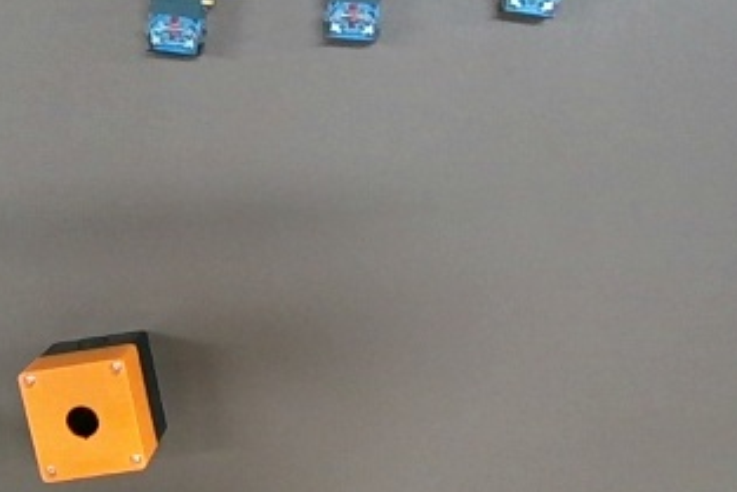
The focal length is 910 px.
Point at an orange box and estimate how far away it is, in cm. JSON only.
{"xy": [90, 399], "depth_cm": 59.8}
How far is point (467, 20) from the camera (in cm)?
61.2
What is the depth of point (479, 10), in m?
0.611
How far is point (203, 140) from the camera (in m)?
0.629
